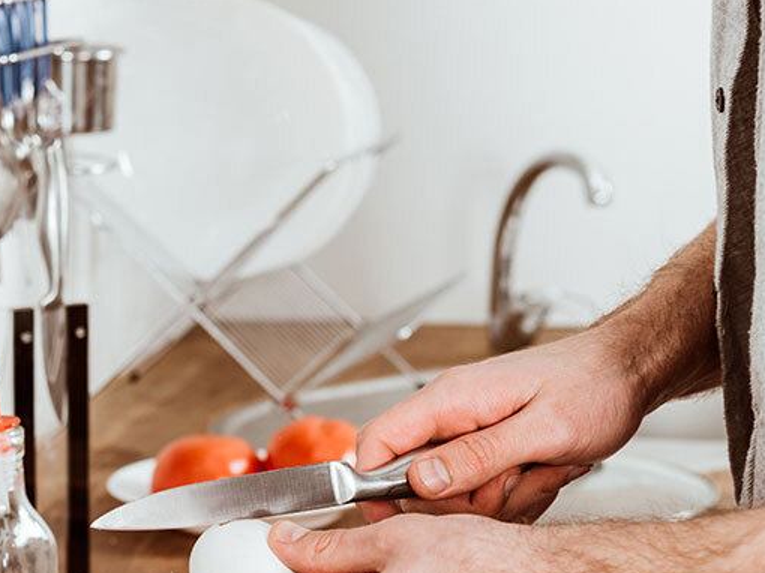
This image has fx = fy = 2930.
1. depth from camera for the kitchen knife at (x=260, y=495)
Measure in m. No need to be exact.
1.5
